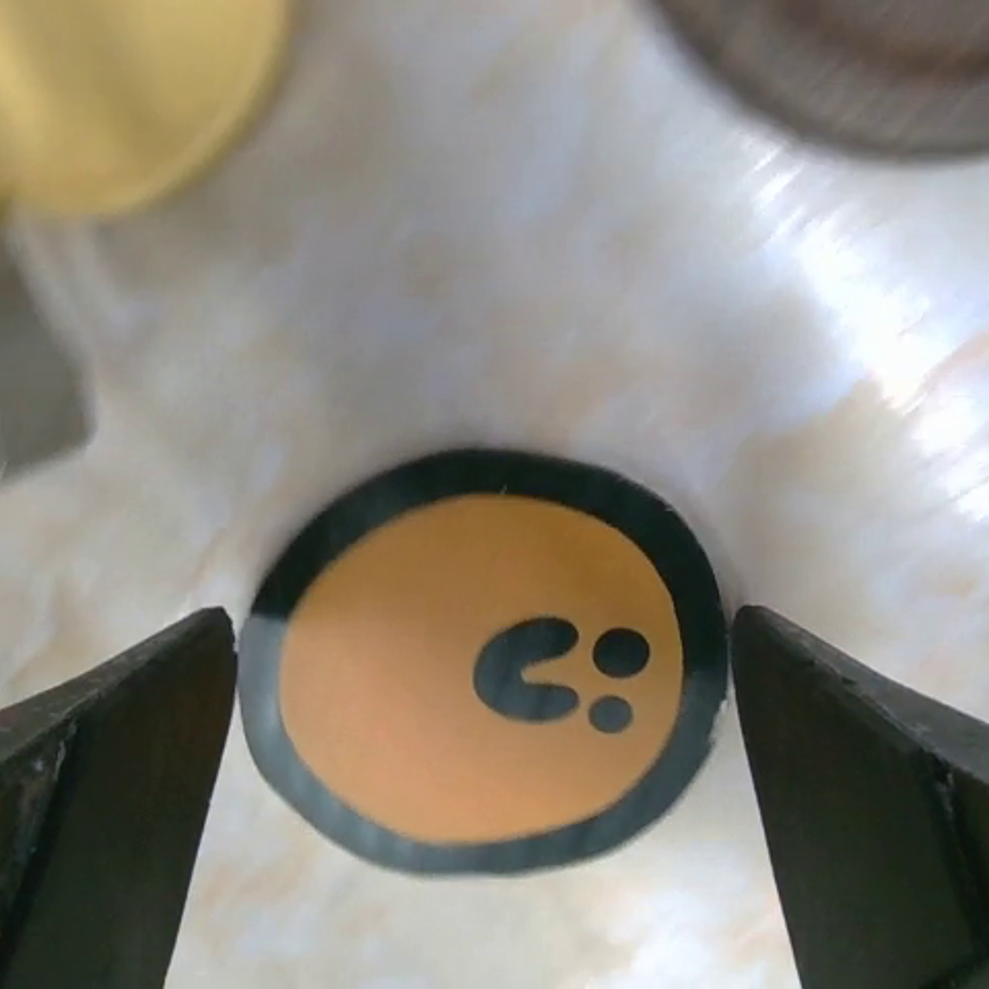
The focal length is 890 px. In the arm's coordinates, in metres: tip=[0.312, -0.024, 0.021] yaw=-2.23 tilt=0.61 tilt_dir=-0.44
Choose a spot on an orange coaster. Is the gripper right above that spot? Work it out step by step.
Orange coaster: at (485, 633)
Where the gripper would land: (489, 610)
Error right in the picture ~ -0.001 m
Error up in the picture ~ -0.004 m
Picture right, in the arm's axes = (cos(yaw), sin(yaw)) = (cos(-2.23), sin(-2.23)) = (-0.612, -0.790)
Picture up, in the arm's axes = (-sin(yaw), cos(yaw)) = (0.790, -0.612)
Move = error right * picture right + error up * picture up = -0.001 * (-0.612, -0.790) + (-0.004) * (0.790, -0.612) = (-0.003, 0.003) m
Target = tip + move = (0.312, -0.024) + (-0.003, 0.003) = (0.309, -0.021) m
Length of the move = sqrt((-0.003)**2 + 0.003**2) = 0.004 m
Lined up (within 0.02 m)? 0.004 < 0.02, so yes
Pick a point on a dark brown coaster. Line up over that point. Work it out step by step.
Dark brown coaster: at (897, 77)
Where the gripper would land: (489, 610)
Error right in the picture ~ 0.056 m
Error up in the picture ~ 0.083 m
Picture right, in the arm's axes = (cos(yaw), sin(yaw)) = (cos(-2.23), sin(-2.23)) = (-0.612, -0.790)
Picture up, in the arm's axes = (-sin(yaw), cos(yaw)) = (0.790, -0.612)
Move = error right * picture right + error up * picture up = 0.056 * (-0.612, -0.790) + 0.083 * (0.790, -0.612) = (0.031, -0.095) m
Target = tip + move = (0.312, -0.024) + (0.031, -0.095) = (0.343, -0.119) m
Length of the move = sqrt(0.031**2 + (-0.095)**2) = 0.100 m
Lined up before moving (within 0.02 m)? 0.100 >= 0.02, so no
